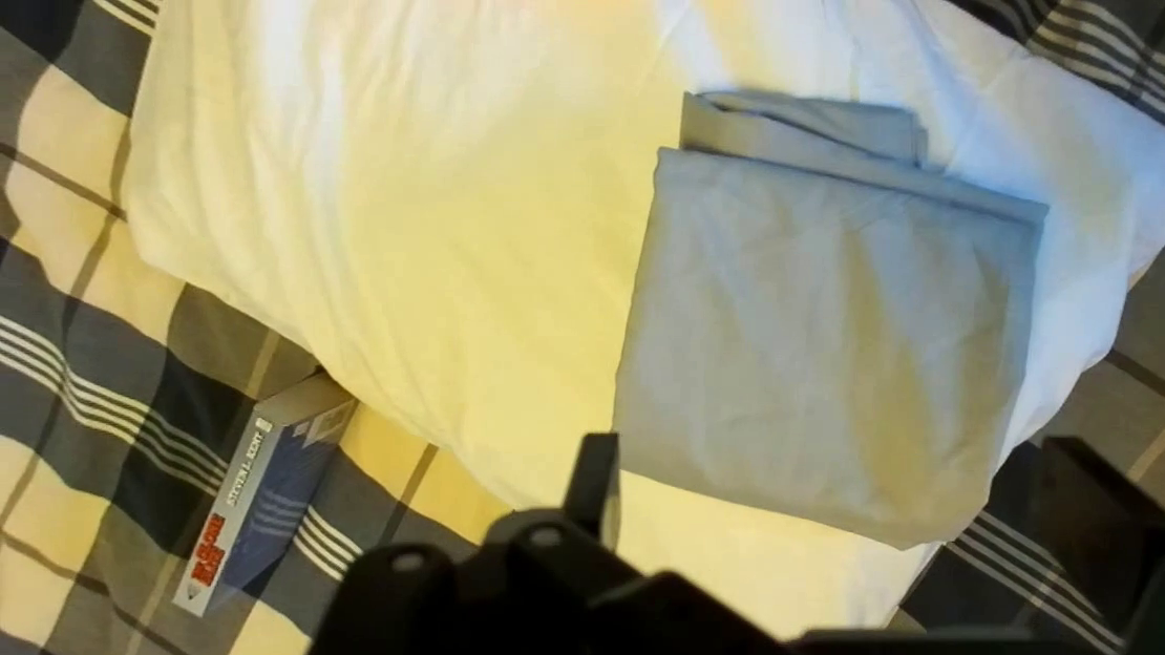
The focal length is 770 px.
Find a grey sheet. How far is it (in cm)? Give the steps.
Location: (823, 360)
Edge pixels: (793, 515), (870, 108)
Span in the image = sqrt((870 - 793)^2 + (515 - 108)^2) = 414 px
Actual span: about 22.9 cm
Distance from the camera = focal length * actual span / span in the image = 770 * 22.9 / 414 = 42.6 cm
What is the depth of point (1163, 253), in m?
0.497
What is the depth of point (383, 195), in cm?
49.7
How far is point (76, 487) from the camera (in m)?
0.672
